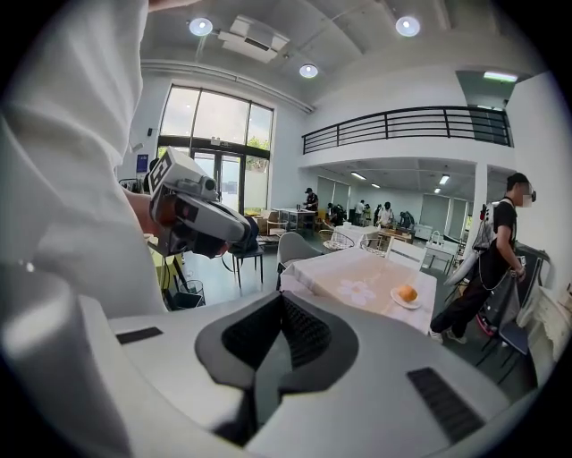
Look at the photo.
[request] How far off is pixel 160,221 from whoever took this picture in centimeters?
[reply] 15 centimetres
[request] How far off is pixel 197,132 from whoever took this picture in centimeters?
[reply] 312 centimetres
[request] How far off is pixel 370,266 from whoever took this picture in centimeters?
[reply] 77 centimetres
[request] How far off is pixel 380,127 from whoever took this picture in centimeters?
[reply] 269 centimetres
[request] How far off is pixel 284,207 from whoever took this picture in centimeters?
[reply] 522 centimetres
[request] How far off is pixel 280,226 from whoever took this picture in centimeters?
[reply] 418 centimetres
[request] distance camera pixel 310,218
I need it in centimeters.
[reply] 448 centimetres
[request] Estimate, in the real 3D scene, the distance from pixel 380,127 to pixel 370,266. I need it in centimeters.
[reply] 401 centimetres
